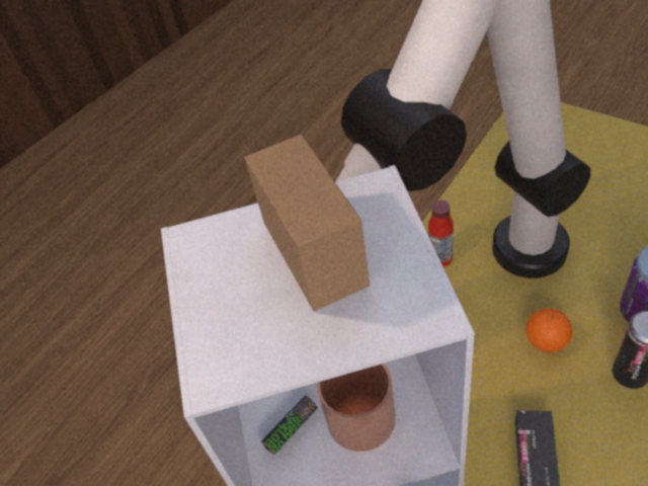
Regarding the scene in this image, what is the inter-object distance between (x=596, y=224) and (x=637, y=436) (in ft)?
1.312

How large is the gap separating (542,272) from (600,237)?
0.473 feet

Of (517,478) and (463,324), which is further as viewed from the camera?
(517,478)

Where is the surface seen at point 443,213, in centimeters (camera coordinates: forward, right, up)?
(111.0, 19.4, 4.8)

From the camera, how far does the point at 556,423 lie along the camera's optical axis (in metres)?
1.001

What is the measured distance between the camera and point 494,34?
2.623 feet

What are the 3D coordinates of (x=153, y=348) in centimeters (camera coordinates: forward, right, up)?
(229.1, -56.9, -35.3)

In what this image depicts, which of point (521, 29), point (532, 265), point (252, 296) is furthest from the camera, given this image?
point (532, 265)

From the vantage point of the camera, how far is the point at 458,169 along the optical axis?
2642 millimetres

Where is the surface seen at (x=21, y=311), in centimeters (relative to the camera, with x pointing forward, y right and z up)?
(246.8, -108.5, -24.5)

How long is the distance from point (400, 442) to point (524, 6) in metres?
0.493

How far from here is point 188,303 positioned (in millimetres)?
575

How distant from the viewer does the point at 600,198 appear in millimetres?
1261

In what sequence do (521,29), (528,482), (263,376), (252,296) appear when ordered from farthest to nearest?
1. (528,482)
2. (521,29)
3. (252,296)
4. (263,376)

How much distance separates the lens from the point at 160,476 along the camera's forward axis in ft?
6.566

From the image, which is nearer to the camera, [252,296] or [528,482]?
[252,296]

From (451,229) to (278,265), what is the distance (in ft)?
1.990

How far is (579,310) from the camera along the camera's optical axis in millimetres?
1117

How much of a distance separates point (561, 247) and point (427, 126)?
0.555 meters

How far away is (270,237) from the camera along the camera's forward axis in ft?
2.004

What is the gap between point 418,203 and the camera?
2.557 meters

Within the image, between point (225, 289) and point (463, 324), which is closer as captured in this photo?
point (463, 324)

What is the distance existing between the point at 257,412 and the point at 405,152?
13.28 inches
